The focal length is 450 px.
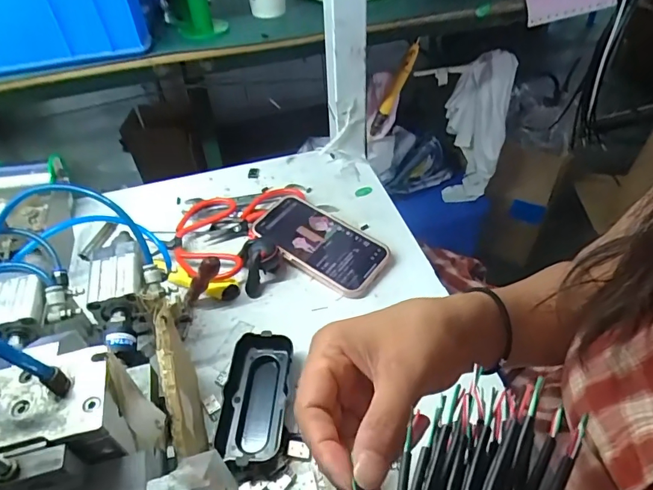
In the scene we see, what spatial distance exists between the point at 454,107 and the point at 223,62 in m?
0.55

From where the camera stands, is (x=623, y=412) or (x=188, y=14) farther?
(x=188, y=14)

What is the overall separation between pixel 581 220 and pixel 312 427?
3.981 ft

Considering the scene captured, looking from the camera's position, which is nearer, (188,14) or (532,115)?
(188,14)

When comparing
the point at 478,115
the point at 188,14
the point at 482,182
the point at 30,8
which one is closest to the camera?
the point at 30,8

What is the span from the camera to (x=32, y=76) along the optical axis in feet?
1.77

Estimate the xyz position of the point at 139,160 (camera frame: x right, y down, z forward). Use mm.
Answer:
(-706, -320, 1683)

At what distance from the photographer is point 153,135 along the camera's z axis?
1531mm

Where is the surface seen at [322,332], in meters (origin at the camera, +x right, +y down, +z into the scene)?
(-0.002, 0.048, 0.245)

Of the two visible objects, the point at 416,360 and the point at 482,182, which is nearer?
the point at 416,360

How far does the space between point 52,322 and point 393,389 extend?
282 mm

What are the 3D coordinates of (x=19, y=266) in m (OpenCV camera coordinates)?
(-0.251, 0.017, 0.363)

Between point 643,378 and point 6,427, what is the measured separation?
0.30 metres

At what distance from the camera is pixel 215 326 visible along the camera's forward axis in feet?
1.46

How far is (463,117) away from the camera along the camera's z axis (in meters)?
0.98

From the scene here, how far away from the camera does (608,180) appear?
115.4cm

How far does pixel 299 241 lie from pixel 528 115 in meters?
0.91

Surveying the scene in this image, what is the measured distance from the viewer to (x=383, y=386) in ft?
0.70

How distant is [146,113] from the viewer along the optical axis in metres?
1.46

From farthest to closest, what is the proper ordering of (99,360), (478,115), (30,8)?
(478,115), (30,8), (99,360)

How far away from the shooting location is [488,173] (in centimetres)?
100.6

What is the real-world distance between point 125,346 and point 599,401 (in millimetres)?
302

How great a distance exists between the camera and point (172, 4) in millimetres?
669
